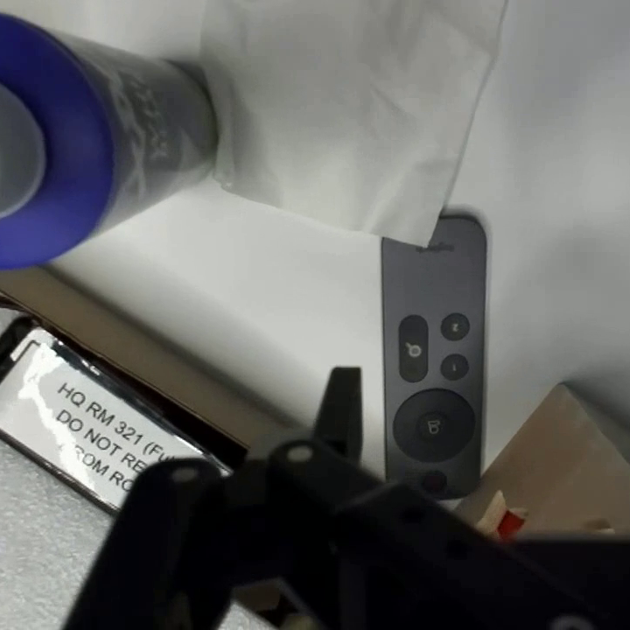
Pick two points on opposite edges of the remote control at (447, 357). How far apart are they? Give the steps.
Real size ≈ 4.6 cm
Opposite edges: (383, 357), (485, 357)
Size in the image = 485 − 383 = 102 px
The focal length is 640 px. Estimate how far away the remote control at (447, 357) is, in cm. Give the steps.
Depth = focal length × real size ÷ size in the image = 640 × 4.6 ÷ 102 = 28.9 cm
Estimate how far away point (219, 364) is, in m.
0.29
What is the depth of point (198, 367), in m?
0.29
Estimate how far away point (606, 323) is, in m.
0.30
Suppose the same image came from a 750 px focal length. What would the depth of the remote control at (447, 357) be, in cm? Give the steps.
Depth = focal length × real size ÷ size in the image = 750 × 4.6 ÷ 102 = 33.8 cm
